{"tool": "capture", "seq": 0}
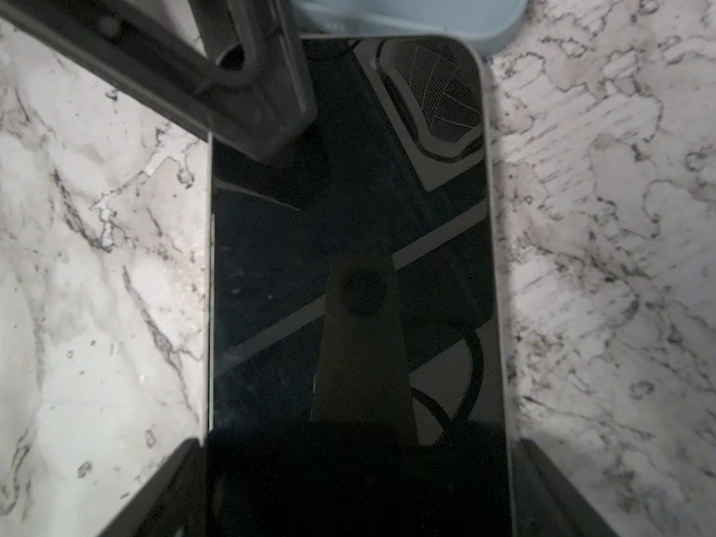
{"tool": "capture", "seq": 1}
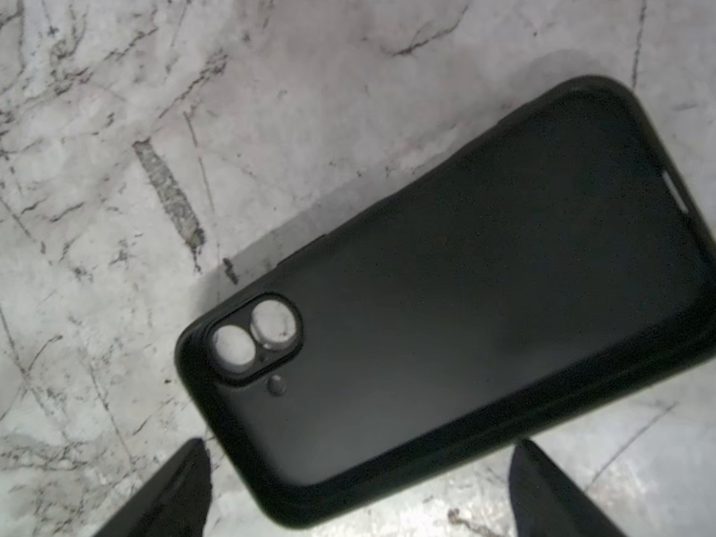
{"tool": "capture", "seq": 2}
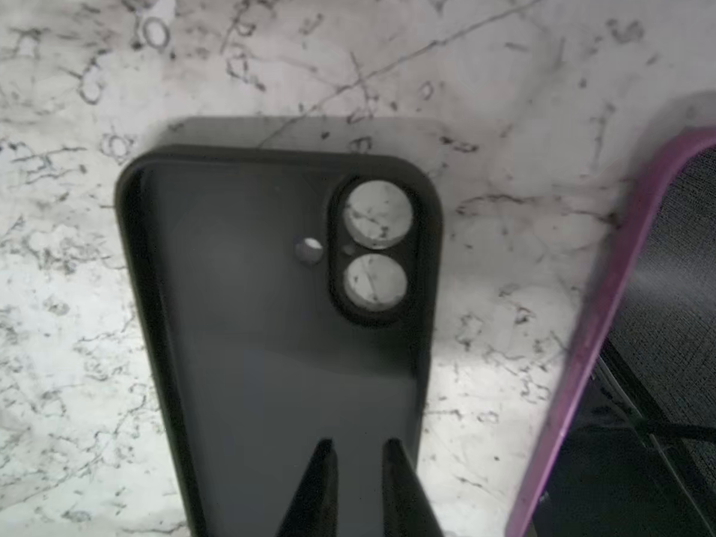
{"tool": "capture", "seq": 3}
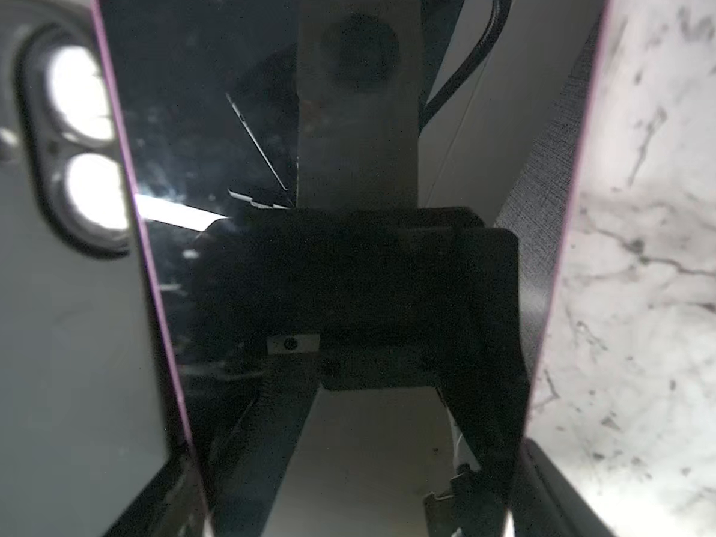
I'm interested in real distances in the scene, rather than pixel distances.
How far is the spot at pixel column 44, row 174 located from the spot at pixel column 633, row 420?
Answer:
Around 140 millimetres.
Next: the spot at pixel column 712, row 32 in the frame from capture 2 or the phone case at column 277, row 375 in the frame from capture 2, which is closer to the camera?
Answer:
The spot at pixel column 712, row 32 in the frame from capture 2 is closer to the camera.
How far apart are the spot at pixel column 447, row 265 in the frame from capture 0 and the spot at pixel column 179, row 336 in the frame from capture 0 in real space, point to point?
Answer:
Approximately 77 millimetres.
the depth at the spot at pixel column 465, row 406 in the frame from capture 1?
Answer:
The depth is 124 millimetres.
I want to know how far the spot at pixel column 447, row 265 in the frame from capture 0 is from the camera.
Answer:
100 millimetres or so.
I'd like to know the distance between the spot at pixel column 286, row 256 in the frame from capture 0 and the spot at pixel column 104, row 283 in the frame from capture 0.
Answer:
About 61 millimetres, straight-line.
